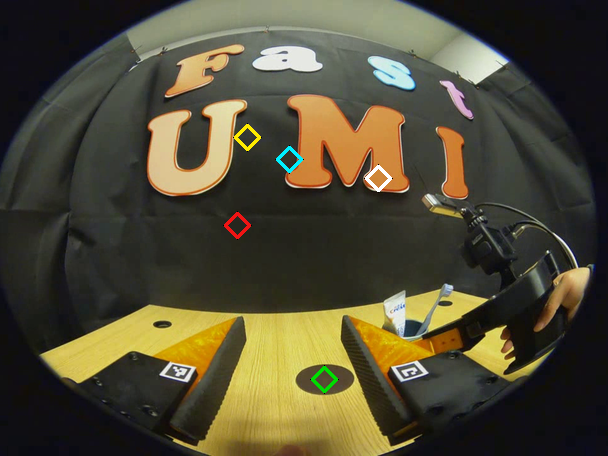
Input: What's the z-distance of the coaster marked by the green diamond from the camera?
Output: The coaster marked by the green diamond lies at roughly 261 mm from the camera.
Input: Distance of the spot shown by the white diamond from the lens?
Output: From the lens, the spot shown by the white diamond is about 537 mm away.
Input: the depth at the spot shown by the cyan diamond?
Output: Measured from the camera, the spot shown by the cyan diamond is 497 mm away.
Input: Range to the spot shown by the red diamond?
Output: In this image, the depth of the spot shown by the red diamond is roughly 498 mm.
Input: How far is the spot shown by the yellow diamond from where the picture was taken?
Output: The spot shown by the yellow diamond is at a depth of 477 mm.
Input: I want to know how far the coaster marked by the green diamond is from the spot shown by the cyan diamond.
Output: The segment joining the coaster marked by the green diamond and the spot shown by the cyan diamond has a length of 561 mm.
